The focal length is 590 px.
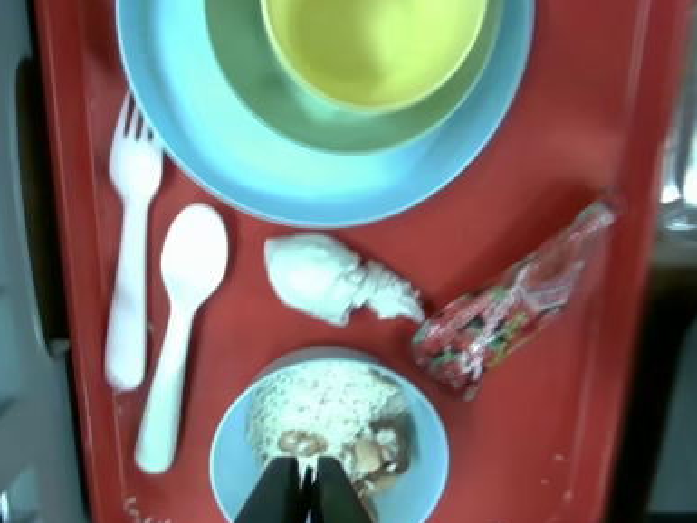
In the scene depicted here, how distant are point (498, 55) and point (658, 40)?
8.0cm

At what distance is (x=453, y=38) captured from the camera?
9.14 inches

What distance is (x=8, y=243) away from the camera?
24.9 centimetres

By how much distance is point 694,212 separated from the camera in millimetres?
316

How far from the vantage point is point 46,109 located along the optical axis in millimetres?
274

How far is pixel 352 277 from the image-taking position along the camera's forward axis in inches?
11.32

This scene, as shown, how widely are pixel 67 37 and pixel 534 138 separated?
22.9cm

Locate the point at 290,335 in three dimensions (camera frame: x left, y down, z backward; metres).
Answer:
(0.032, 0.041, -0.319)

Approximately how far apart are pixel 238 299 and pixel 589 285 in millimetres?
190

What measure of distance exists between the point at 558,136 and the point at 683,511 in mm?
247

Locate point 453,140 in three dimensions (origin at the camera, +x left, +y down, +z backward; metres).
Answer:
(-0.050, -0.058, -0.288)

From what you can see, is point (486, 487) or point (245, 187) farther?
point (486, 487)

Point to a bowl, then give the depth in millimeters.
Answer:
(247, 53), 248 millimeters

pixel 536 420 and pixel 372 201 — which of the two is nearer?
pixel 372 201

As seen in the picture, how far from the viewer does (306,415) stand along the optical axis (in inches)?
12.57

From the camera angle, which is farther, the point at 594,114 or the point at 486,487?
the point at 486,487

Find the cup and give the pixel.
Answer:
(375,19)

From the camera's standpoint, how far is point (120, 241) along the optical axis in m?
0.297

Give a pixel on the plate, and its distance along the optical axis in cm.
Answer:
[183,116], 27.9 cm

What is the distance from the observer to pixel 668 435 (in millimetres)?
353
